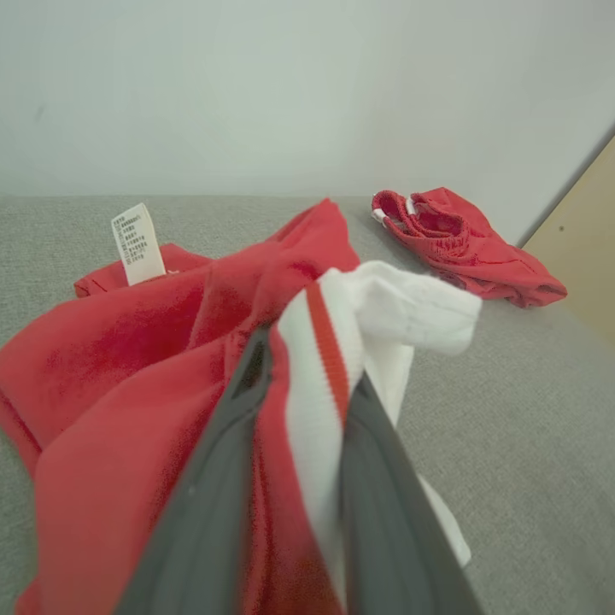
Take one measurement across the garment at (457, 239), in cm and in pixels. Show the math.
Real span ≈ 16.9 cm
Opposite edges: (405, 198), (538, 305)
Span in pixels = √((538 − 405)² + (305 − 198)²) = 171 px
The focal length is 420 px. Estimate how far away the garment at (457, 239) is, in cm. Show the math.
Depth = focal length × real span / span in pixels = 420 × 16.9 / 171 = 41.5 cm
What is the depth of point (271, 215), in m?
0.369
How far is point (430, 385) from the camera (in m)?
0.267
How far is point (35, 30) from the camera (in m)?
0.334
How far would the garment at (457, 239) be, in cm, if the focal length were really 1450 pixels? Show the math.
Depth = focal length × real span / span in pixels = 1450 × 16.9 / 171 = 143.3 cm
